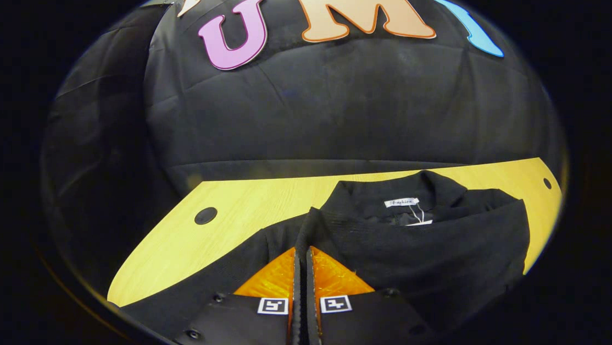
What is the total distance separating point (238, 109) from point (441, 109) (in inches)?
21.62

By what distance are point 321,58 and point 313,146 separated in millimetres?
270

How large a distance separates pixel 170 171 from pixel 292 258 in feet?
2.828

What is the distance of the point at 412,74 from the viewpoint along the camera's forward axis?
311mm

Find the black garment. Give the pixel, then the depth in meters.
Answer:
(423, 244), 0.158 meters

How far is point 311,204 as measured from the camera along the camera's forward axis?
281mm

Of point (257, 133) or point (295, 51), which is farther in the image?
point (257, 133)

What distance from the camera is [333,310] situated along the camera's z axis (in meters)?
0.053

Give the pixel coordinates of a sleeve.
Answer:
[313,228]

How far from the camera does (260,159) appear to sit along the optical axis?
550mm

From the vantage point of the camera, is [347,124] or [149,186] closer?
[347,124]

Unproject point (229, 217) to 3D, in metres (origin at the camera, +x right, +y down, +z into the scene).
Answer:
(-0.129, 0.083, 0.277)

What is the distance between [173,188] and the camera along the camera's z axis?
724mm

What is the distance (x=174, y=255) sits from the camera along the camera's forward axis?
19.4 centimetres

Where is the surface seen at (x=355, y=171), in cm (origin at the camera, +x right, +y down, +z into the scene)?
(13.5, -0.4, 48.3)

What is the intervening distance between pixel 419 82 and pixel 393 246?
0.404 metres

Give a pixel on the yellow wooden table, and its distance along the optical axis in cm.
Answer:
[214, 233], 24.0 cm

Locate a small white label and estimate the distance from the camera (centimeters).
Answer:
[400,202], 23.5 centimeters

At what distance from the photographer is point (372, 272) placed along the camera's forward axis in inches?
5.66

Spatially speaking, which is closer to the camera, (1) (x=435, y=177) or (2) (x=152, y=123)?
(1) (x=435, y=177)

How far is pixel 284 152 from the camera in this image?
0.516 meters
